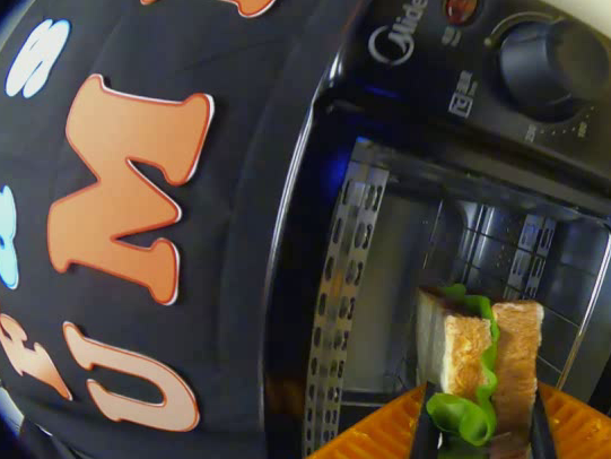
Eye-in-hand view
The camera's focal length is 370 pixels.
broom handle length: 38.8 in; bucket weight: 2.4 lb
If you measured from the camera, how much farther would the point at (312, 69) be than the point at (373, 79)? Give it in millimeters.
439 millimeters
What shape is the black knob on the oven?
The black knob is round.
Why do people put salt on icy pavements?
Salt lowers the freezing point of water, which helps the ice melt.
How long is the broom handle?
38.8 in
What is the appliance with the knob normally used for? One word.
Baking
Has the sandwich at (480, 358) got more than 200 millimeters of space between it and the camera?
no
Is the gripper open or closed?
Closed on the sandwich
